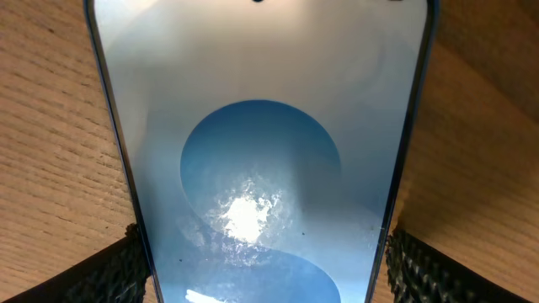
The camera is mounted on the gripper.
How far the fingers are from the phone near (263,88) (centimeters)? 5.6
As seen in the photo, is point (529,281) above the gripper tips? no
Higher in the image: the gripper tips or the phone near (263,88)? the phone near (263,88)
